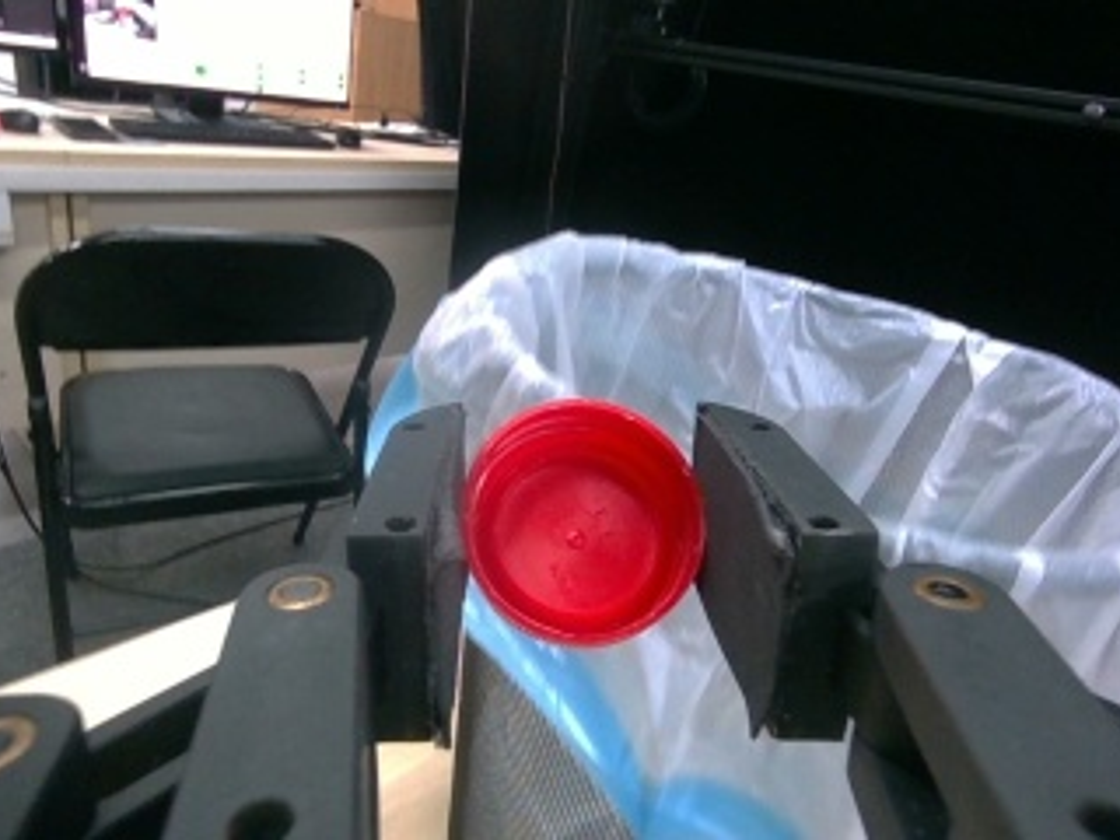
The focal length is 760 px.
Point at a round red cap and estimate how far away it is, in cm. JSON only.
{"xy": [579, 523], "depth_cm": 10.8}
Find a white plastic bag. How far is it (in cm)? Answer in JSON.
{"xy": [890, 400], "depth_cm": 33.2}
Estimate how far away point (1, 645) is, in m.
1.194
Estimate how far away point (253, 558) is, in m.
1.461
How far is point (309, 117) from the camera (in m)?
1.892
